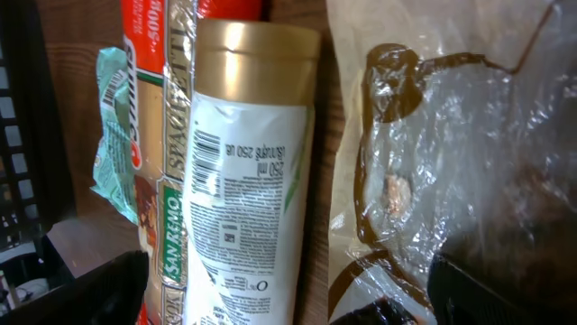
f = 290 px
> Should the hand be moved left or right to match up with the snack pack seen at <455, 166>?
right
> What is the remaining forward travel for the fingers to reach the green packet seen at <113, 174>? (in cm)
13.0 cm
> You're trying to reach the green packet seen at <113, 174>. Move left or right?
left
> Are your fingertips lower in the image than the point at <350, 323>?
no
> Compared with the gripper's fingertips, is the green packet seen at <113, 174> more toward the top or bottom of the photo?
top
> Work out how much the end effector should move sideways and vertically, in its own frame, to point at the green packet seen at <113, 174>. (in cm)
13.6 cm to the left, 3.3 cm down
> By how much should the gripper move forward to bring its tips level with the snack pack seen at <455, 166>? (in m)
0.018 m
